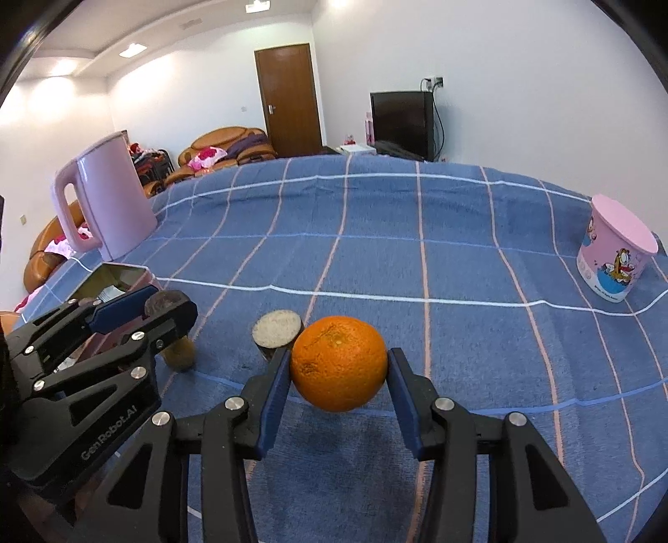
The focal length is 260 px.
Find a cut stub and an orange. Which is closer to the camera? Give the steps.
Cut stub: at (277, 328), depth ≈ 15.0 cm
Orange: at (339, 355), depth ≈ 10.1 cm
Depths: 10.1 < 15.0
Answer: orange
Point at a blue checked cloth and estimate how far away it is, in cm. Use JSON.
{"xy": [458, 261], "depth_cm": 22.2}
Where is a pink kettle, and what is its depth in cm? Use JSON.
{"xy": [124, 204], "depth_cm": 30.8}
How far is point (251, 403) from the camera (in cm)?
7.5
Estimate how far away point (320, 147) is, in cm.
384.6
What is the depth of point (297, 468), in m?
0.109
